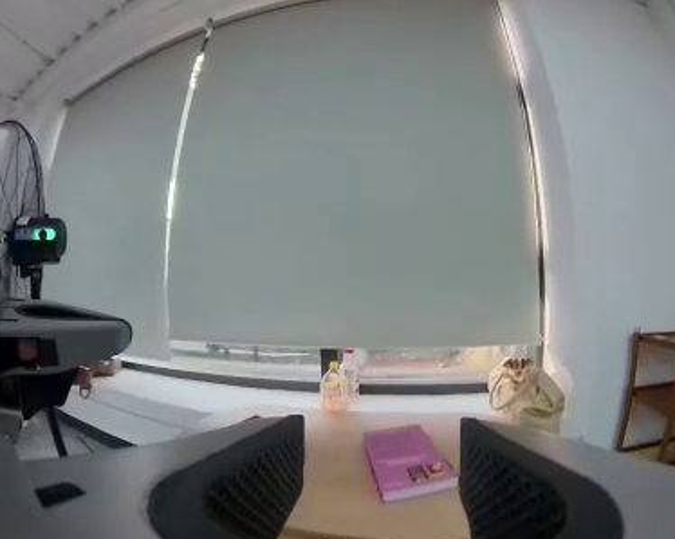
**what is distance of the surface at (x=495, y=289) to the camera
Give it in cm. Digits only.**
96.3

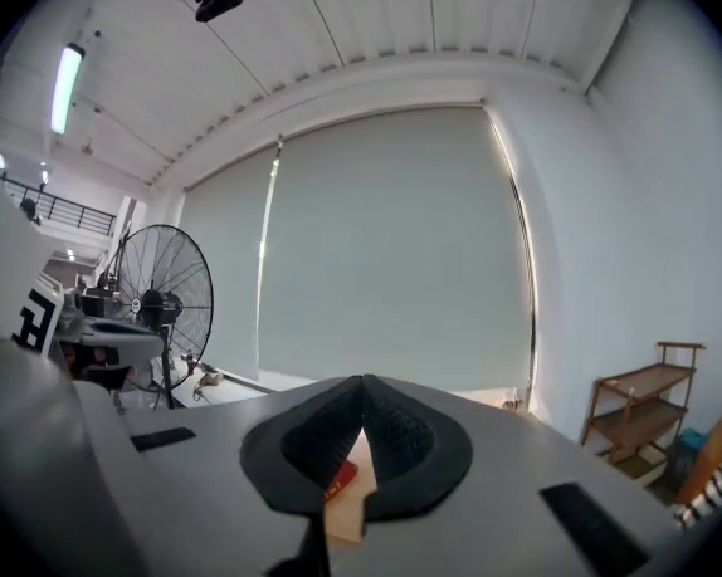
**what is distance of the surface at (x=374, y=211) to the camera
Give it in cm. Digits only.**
110.4

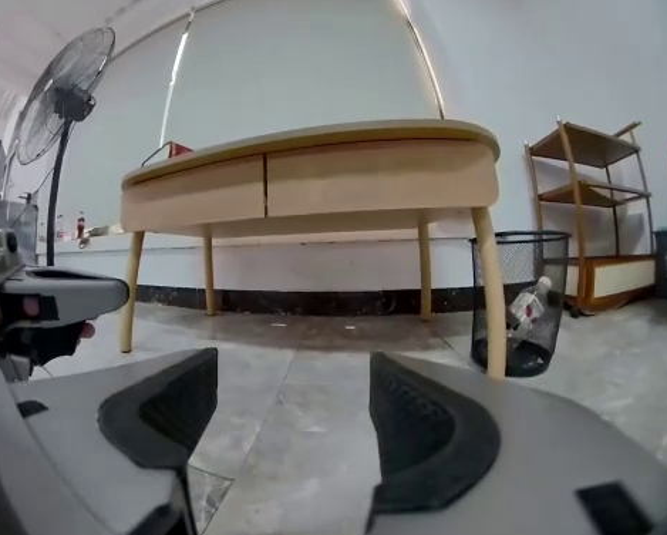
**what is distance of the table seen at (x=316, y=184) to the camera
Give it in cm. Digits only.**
32.3

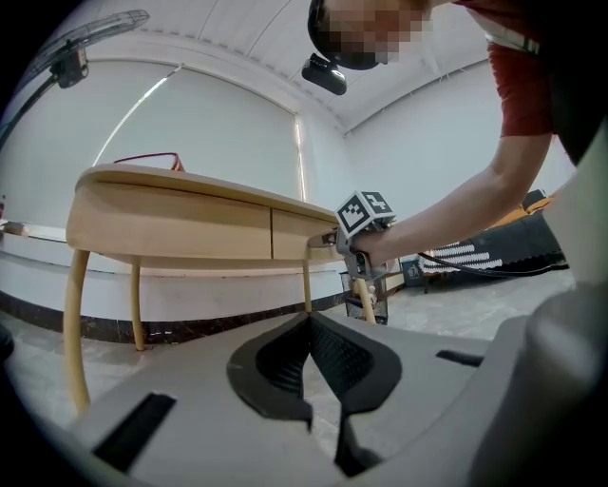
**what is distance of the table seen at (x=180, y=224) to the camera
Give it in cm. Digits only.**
18.9

